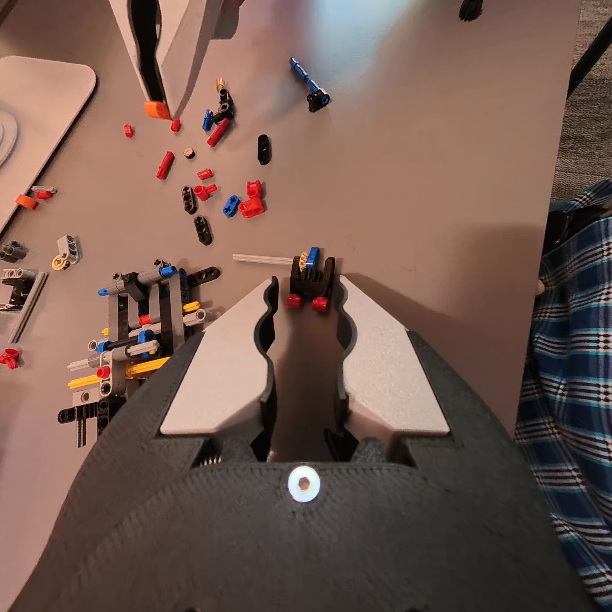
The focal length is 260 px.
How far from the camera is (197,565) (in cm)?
4.0

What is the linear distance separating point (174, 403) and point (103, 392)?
0.298ft

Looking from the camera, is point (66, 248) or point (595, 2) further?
point (595, 2)

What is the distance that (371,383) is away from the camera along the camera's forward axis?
0.074m

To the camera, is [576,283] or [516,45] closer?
[576,283]

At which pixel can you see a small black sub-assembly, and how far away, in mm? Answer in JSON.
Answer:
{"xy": [310, 281], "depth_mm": 147}

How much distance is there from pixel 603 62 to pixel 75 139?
1.671 metres

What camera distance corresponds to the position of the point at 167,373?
7.7cm

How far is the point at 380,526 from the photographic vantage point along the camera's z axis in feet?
0.144

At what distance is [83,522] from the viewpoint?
47 millimetres

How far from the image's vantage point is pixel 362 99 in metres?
0.183

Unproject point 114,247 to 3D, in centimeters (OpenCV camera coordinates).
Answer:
(-14.4, -4.4, 19.4)

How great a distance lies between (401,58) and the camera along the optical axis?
0.185m

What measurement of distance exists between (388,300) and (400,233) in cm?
4.3

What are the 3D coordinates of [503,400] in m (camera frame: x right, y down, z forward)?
(0.096, 0.046, 0.125)

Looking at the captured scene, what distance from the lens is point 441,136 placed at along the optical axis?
0.165m

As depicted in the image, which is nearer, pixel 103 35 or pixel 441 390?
pixel 441 390

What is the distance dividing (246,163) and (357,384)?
0.182 metres
